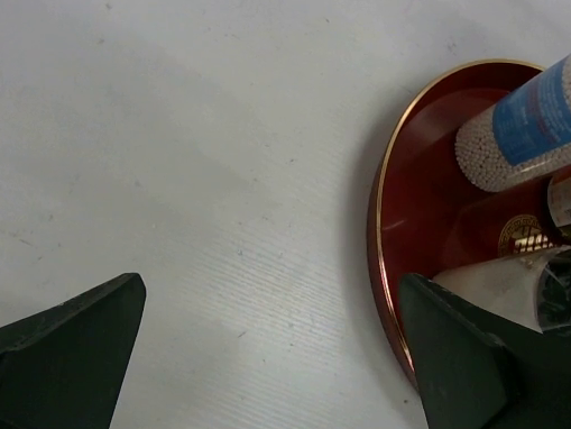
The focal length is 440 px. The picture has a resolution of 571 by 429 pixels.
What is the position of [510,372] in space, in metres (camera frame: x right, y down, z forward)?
(0.040, 0.028, 0.075)

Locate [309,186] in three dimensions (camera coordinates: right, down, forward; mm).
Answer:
(15, -17, 275)

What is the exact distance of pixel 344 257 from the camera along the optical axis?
27.1cm

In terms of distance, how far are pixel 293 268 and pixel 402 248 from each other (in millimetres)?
76

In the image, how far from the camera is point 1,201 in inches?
8.36

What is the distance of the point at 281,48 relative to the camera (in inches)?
11.63

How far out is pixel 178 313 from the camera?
0.23 m

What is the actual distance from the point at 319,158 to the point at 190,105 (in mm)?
86

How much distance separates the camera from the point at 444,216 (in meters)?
0.30

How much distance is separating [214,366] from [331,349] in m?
0.07

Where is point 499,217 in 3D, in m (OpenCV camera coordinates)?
(0.158, 0.002, 0.322)

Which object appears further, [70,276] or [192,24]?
[192,24]

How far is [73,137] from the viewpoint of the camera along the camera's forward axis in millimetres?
233

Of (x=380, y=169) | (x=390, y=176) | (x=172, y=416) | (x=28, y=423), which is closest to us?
(x=28, y=423)

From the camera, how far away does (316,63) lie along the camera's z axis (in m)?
0.30

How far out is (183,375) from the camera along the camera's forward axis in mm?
220

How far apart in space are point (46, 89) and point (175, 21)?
0.09 m

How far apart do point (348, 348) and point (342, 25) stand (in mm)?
225

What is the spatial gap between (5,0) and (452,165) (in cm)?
29.5

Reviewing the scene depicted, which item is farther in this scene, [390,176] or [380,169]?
[390,176]

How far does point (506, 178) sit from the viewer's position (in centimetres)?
29.8

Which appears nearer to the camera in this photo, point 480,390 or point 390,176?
point 480,390

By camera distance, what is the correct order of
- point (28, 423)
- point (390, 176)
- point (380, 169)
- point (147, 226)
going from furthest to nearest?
point (390, 176)
point (380, 169)
point (147, 226)
point (28, 423)
